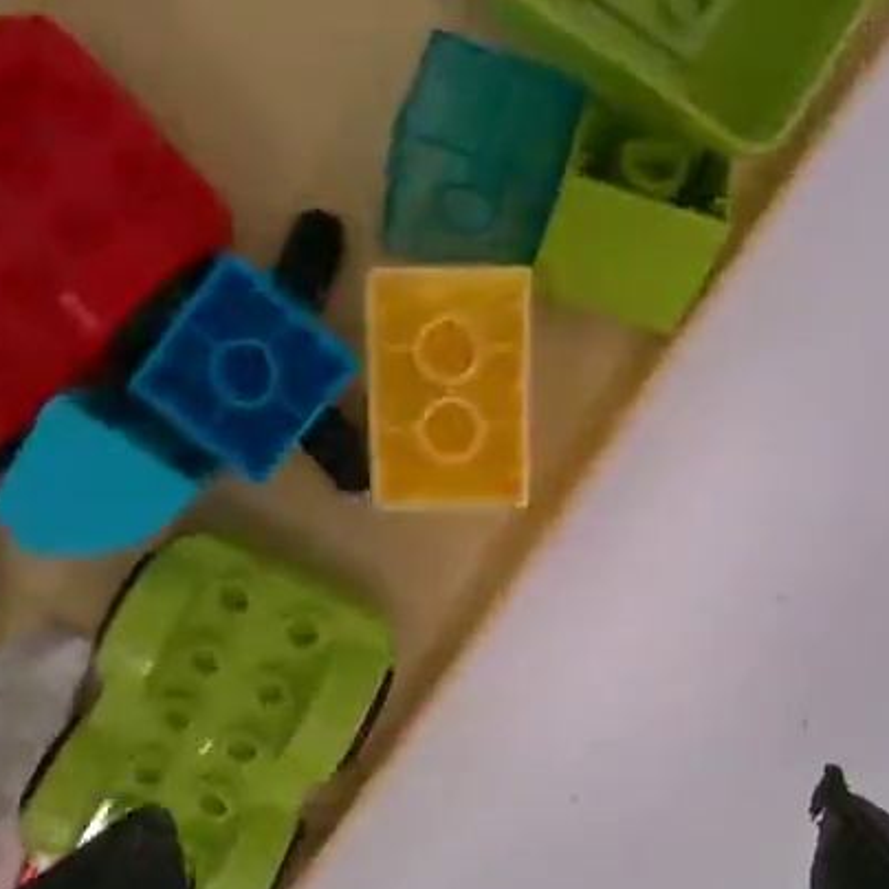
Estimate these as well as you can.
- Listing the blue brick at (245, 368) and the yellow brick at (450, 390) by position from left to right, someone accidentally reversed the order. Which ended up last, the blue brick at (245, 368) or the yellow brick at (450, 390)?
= the blue brick
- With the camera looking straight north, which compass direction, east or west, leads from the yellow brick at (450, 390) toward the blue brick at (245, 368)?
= west
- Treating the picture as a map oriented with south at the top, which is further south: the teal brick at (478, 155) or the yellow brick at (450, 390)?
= the teal brick
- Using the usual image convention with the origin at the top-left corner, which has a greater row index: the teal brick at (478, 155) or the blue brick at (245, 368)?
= the blue brick
